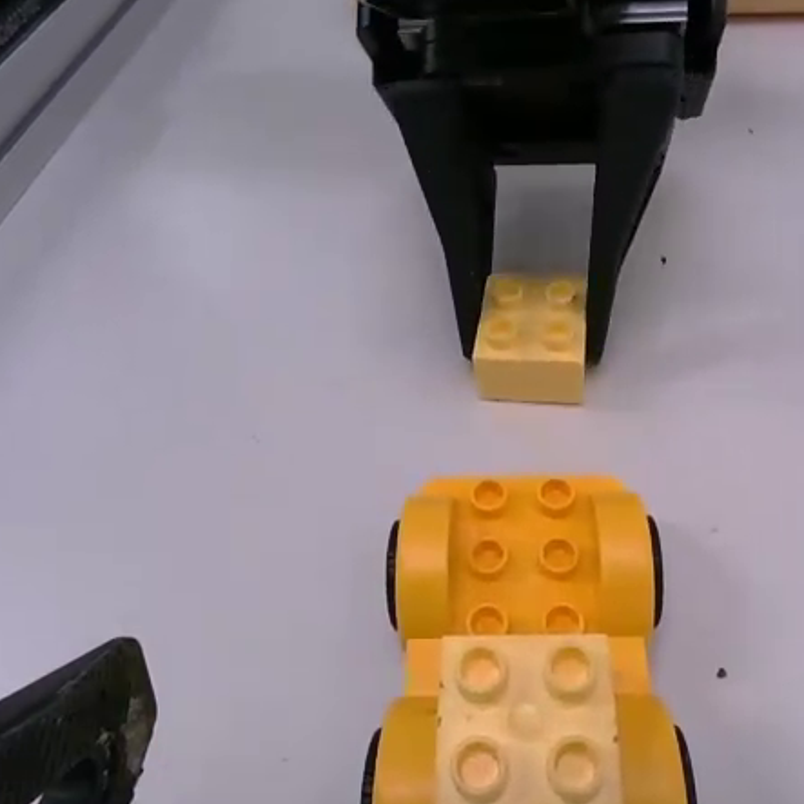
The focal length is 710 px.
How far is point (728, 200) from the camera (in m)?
0.271
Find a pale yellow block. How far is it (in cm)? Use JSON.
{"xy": [525, 734], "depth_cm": 12.1}
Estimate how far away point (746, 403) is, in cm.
21.1
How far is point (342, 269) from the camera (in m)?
0.257
